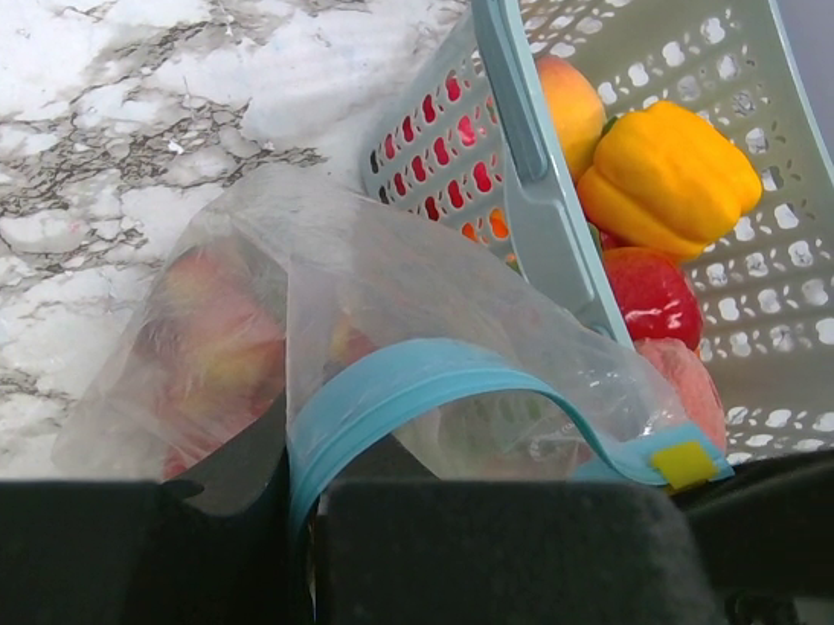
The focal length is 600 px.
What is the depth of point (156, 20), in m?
0.343
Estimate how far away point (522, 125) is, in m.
0.217
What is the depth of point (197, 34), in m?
0.352
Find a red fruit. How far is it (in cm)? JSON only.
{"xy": [653, 291], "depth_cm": 30.0}
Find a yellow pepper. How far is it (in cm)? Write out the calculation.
Location: (670, 188)
Endpoints: (605, 134), (723, 235)
Size in the image = √((723 - 605)² + (235 - 134)²) = 155 px
Actual size ≈ 8.1 cm
Distance = focal length × actual size / size in the image = 600 × 8.1 / 155 = 31.4 cm
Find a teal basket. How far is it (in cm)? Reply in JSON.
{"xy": [662, 14], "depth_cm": 33.2}
